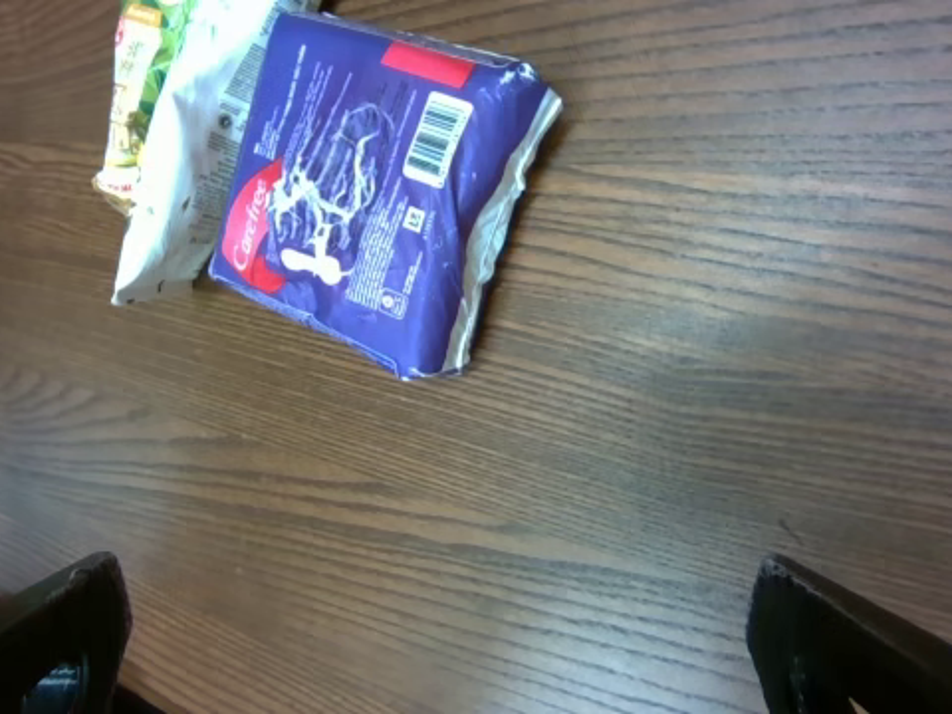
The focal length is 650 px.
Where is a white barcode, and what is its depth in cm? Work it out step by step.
Position in the image: (433, 141)
Edges: (420, 182), (452, 98)
Span in pixels = sqrt((452 - 420)**2 + (182 - 98)**2) = 90 px
Physical span ~ 3.2 cm
Distance = focal length * physical span / span in pixels = 650 * 3.2 / 90 = 23.1 cm
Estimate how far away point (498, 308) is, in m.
0.297
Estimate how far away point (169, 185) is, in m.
0.324
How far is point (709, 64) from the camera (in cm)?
24.8
